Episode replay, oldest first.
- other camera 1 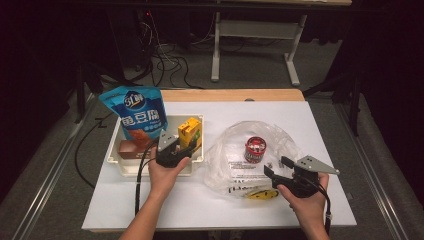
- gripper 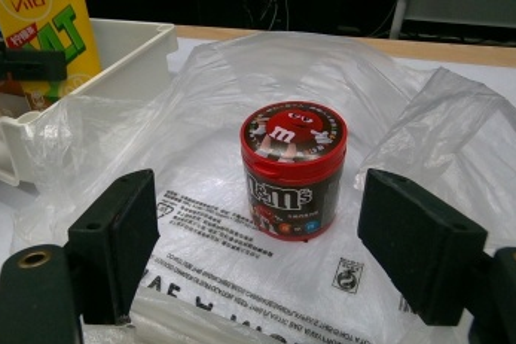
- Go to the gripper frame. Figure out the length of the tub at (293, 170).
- 0.093 m
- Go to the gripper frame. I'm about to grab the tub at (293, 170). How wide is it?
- 0.057 m
